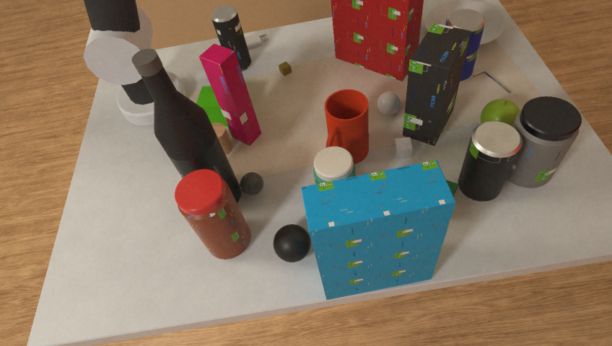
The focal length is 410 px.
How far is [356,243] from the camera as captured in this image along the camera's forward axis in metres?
0.459

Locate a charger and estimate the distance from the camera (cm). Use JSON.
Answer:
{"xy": [255, 41], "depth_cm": 94.4}

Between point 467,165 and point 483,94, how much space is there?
0.784ft

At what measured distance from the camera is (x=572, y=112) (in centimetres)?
56.9

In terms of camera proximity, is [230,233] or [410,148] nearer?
[230,233]

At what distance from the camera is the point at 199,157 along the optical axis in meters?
0.581

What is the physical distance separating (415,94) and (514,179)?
8.13 inches

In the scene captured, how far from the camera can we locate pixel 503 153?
1.815ft

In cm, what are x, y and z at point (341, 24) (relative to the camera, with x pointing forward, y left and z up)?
(81.5, -7.1, 29.5)

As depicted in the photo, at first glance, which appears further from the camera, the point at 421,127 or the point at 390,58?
the point at 390,58

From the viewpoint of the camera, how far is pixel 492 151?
557mm

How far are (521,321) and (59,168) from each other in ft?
5.688

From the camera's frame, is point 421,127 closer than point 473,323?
Yes

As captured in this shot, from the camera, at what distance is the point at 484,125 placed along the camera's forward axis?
1.917ft

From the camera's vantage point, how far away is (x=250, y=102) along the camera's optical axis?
72.4 cm

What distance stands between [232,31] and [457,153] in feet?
1.622

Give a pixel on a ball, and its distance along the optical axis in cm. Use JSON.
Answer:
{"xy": [389, 103], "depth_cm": 74.9}

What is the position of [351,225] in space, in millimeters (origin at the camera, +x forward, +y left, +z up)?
(424, -46, -54)

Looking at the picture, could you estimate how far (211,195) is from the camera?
53.6cm

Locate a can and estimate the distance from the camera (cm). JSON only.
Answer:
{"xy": [231, 34], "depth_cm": 83.0}

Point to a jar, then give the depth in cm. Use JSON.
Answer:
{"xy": [213, 213], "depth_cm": 54.2}
